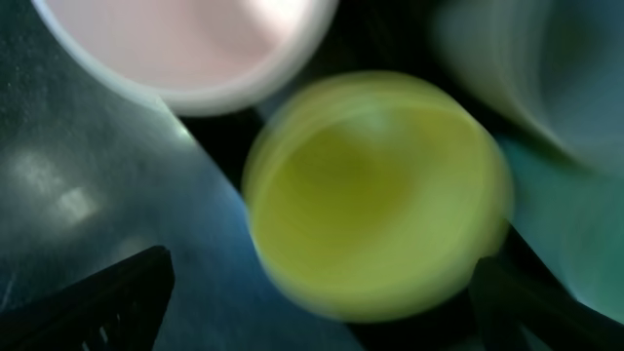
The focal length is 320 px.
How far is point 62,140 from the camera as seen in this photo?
0.185 metres

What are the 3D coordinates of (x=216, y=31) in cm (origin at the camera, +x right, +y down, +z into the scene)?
(-4.5, -7.4, 16.1)

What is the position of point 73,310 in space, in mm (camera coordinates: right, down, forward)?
(-51, 29, 69)

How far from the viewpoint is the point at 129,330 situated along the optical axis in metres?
0.088

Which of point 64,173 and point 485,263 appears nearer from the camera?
point 485,263

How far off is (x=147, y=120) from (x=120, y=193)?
51mm

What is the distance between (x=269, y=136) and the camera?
18.5cm

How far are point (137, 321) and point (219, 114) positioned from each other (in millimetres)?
120

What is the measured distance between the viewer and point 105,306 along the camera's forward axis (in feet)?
0.251

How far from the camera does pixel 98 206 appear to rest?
7.76 inches

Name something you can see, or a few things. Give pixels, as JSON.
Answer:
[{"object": "pale cup", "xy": [190, 49]}]

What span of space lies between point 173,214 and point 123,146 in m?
0.051

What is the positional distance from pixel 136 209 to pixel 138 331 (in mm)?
127

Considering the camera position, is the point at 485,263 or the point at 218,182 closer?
the point at 485,263

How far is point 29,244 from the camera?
0.202 meters

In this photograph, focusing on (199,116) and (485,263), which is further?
(199,116)

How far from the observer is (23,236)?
0.657ft

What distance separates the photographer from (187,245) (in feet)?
0.682
